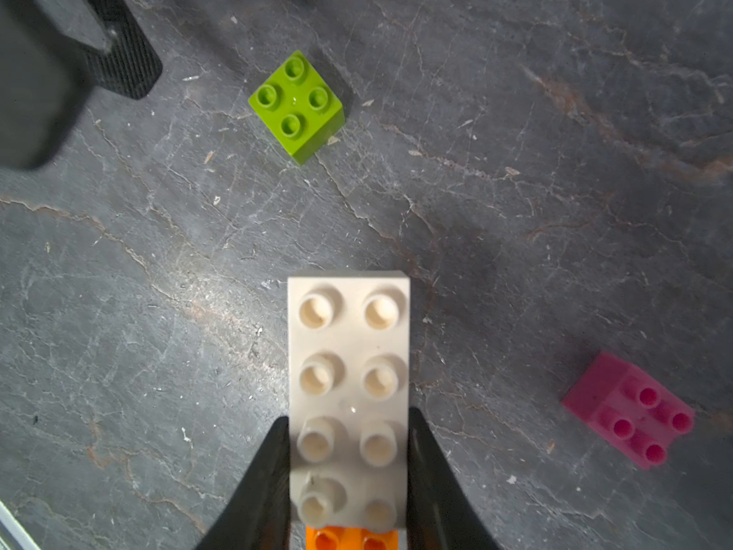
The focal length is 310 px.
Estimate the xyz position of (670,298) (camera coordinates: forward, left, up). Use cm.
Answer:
(16.1, -14.4, -1.0)

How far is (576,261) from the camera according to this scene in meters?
0.159

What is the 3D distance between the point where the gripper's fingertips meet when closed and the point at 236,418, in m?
0.096

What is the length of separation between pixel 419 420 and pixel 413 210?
0.315ft

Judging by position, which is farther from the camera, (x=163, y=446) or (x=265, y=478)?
(x=163, y=446)

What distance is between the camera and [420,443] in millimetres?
81

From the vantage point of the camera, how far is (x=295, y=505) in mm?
86

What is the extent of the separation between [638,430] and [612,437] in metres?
0.012

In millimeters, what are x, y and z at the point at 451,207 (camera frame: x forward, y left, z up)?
(156, -41, 31)

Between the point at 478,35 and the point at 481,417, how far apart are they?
0.575 ft

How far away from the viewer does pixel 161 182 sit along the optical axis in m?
0.154

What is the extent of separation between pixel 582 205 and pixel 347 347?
0.140m

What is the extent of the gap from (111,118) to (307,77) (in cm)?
11.3

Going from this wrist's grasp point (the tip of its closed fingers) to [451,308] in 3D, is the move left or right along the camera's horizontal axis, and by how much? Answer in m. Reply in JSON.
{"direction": "right", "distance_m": 0.049}

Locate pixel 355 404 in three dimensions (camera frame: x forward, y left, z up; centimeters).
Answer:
(8.3, 0.3, -3.2)

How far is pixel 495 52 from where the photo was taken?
151mm

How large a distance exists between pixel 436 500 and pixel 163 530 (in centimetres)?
18.8

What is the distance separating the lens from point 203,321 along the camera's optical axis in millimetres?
160

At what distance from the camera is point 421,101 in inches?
6.01

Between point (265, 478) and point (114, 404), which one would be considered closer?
point (265, 478)

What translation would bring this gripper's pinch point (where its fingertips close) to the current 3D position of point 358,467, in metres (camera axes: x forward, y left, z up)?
(-0.012, -0.005, 0.000)

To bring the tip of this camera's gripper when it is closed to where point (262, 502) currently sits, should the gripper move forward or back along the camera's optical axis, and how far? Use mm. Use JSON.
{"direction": "back", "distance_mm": 29}

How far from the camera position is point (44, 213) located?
6.12 inches

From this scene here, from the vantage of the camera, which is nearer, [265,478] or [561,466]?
[265,478]

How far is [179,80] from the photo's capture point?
0.495 ft
